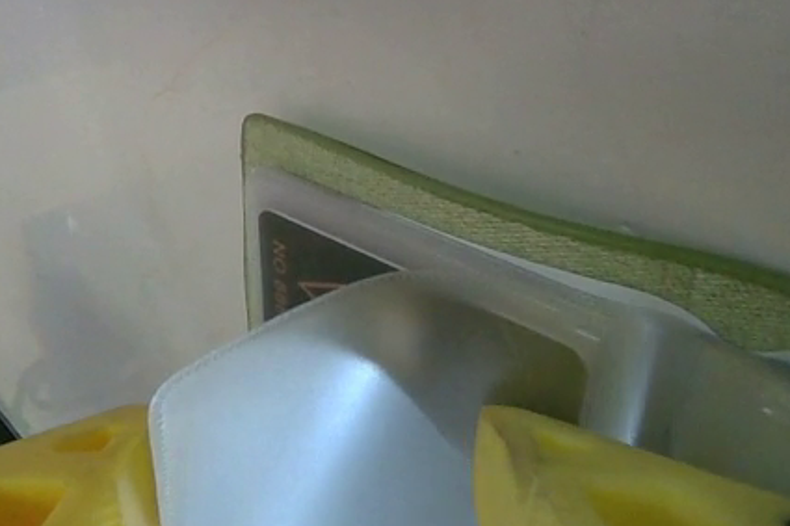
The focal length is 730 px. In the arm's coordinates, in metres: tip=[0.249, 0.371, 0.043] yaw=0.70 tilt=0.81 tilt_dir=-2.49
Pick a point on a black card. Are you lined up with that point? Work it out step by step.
Black card: at (303, 263)
Where the gripper would land if lowered straight down: (428, 367)
Offset right in the picture ≈ -0.028 m
Offset up in the picture ≈ 0.004 m
Picture right, in the arm's axes = (cos(yaw), sin(yaw)) = (cos(0.70), sin(0.70)) = (0.765, 0.644)
Picture up, in the arm's axes = (-sin(yaw), cos(yaw)) = (-0.644, 0.765)
Move = offset right × picture right + offset up × picture up = -0.028 × (0.765, 0.644) + 0.004 × (-0.644, 0.765) = (-0.024, -0.015) m
Target = tip + move = (0.249, 0.371) + (-0.024, -0.015) = (0.225, 0.356) m
Length of the move = √((-0.024)² + (-0.015)²) = 0.028 m
Lined up (within 0.02 m)? 0.028 ≥ 0.02, so no
